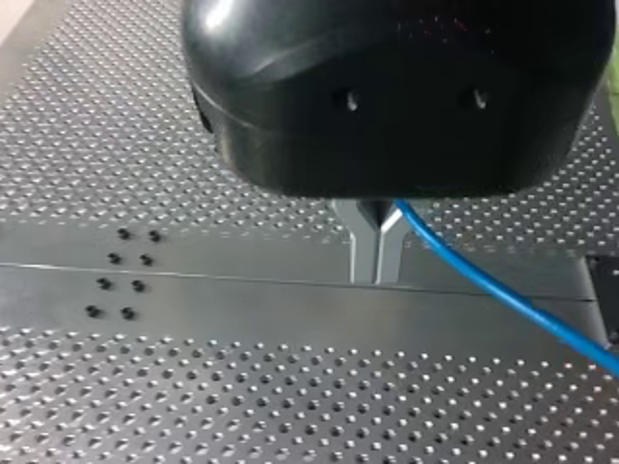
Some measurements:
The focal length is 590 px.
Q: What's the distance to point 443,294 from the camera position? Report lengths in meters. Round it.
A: 0.53 metres
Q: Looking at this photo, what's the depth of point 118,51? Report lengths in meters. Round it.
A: 0.80 metres
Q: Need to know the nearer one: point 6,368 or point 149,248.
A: Point 6,368
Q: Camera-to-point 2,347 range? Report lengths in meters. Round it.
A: 0.50 metres
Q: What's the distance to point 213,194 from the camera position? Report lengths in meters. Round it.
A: 0.62 metres
